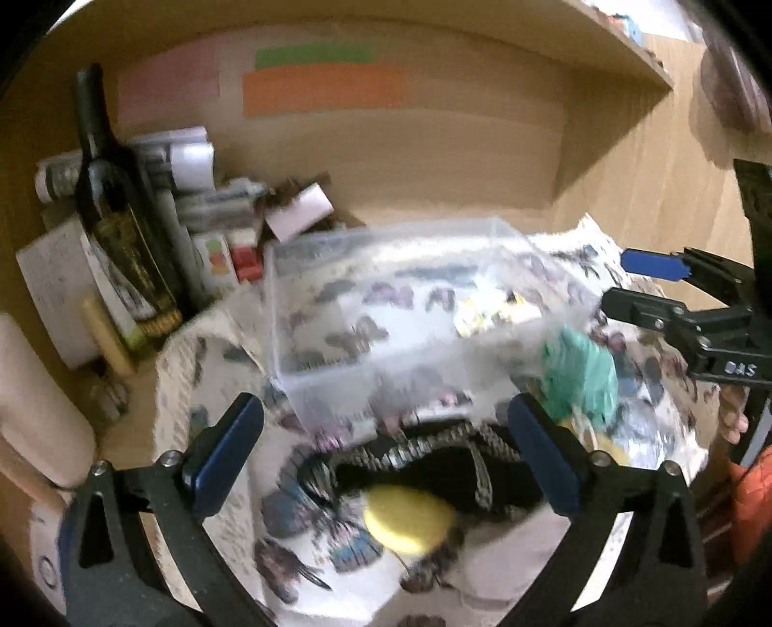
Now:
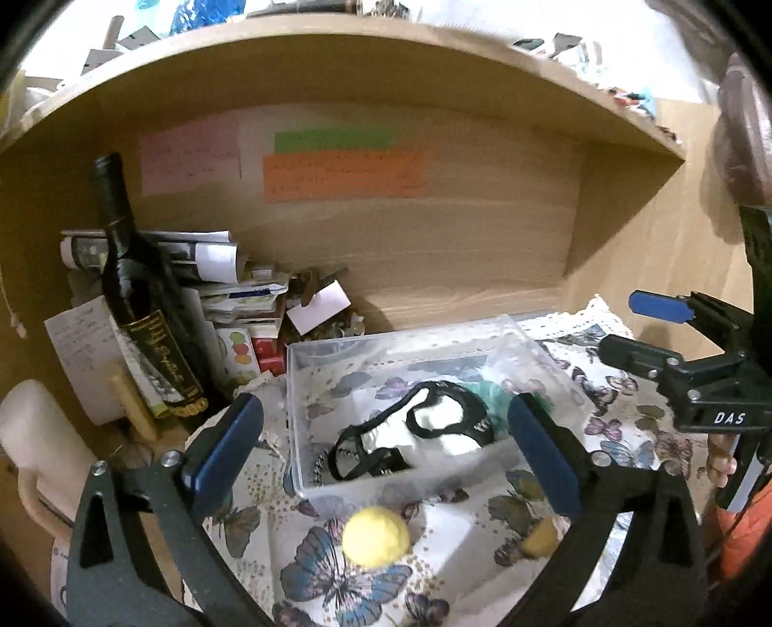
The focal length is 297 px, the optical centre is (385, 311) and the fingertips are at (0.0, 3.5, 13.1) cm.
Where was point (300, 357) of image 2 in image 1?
[280, 264]
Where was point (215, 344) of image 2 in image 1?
[190, 254]
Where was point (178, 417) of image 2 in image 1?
[152, 339]
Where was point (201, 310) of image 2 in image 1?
[176, 216]
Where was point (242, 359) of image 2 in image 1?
[219, 270]
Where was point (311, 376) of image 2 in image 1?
[292, 284]
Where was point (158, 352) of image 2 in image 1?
[127, 256]
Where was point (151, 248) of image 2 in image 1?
[126, 151]
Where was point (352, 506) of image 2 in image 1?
[342, 419]
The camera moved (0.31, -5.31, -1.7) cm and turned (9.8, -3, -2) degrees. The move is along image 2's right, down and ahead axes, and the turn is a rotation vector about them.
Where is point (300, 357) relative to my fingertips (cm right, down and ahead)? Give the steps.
Match in image 1: (280, 264)
Lens distortion: too large to triangulate
Estimated depth ≈ 29.8 cm
Right of the camera ≈ -8.9 cm
Down from the camera ≈ 4.7 cm
From the fingertips = (right, down, depth) − fingertips = (-8.9, 4.7, 29.8) − (0.0, 3.5, 13.1) = (-8.9, 1.2, 16.7) cm
Between the fingers? no
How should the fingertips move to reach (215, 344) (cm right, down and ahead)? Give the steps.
Match in image 1: (190, 254)
Lens distortion: too large to triangulate
Estimated depth ≈ 26.9 cm
Right of the camera ≈ -17.6 cm
Down from the camera ≈ 3.4 cm
From the fingertips = (right, down, depth) − fingertips = (-17.6, 3.4, 26.9) − (0.0, 3.5, 13.1) = (-17.6, -0.1, 13.8) cm
Between the fingers? no
